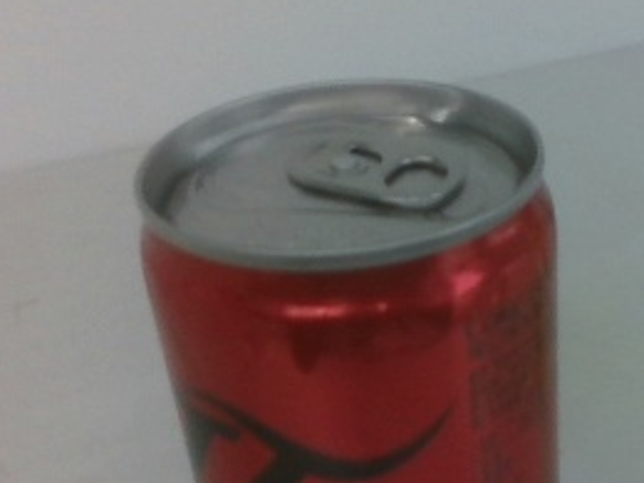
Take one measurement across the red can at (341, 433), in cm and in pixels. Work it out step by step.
Real size ≈ 5.2 cm
Edge pixels: (186, 435), (555, 432)
Size in pixels = √((555 - 186)² + (435 - 432)²) = 369 px
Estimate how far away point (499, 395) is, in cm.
14.7
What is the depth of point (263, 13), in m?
0.528
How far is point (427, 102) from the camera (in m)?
0.186
